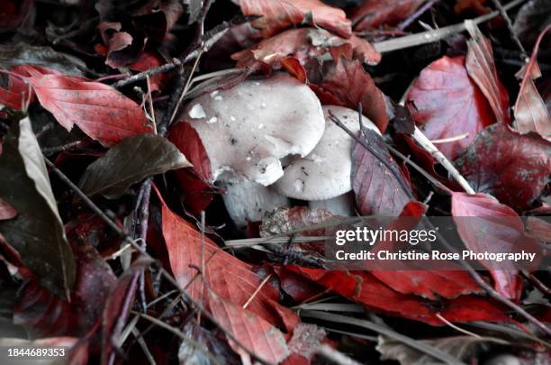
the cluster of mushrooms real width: 7.9 cm
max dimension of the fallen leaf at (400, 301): 9.3 cm
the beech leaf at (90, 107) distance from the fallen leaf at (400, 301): 15.4 cm
